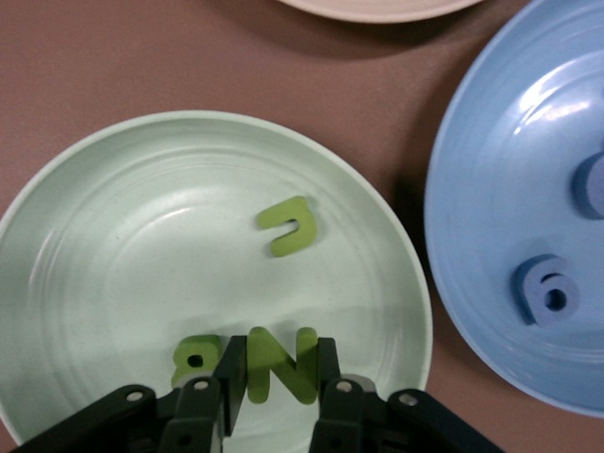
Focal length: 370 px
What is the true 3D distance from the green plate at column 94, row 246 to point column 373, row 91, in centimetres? 15.1 cm
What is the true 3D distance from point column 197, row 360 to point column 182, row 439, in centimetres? 9.5 cm
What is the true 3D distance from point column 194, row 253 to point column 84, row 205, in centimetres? 5.3 cm
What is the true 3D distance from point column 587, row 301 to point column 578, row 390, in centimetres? 4.3 cm
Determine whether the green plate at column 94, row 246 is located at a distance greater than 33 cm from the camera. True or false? false
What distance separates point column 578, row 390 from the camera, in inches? 6.8 in
